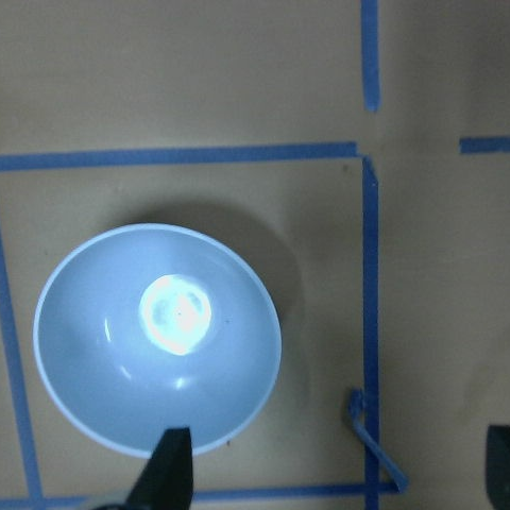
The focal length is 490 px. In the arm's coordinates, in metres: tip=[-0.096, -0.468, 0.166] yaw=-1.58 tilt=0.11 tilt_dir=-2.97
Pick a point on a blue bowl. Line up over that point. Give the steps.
Blue bowl: at (157, 337)
Where the gripper would land: (317, 289)
Gap right in the image ≈ -0.107 m
Gap up in the image ≈ -0.031 m
Image right, in the arm's axes = (cos(yaw), sin(yaw)) = (cos(-1.58), sin(-1.58)) = (-0.009, -1.000)
Image up, in the arm's axes = (-sin(yaw), cos(yaw)) = (1.000, -0.009)
Move = gap right · image right + gap up · image up = -0.107 · (-0.009, -1.000) + (-0.031) · (1.000, -0.009) = (-0.030, 0.107) m
Goal = tip + move = (-0.096, -0.468) + (-0.030, 0.107) = (-0.126, -0.361) m
Length of the move = √((-0.030)² + 0.107²) = 0.111 m
Lined up before moving (within 0.02 m)? 0.111 ≥ 0.02, so no
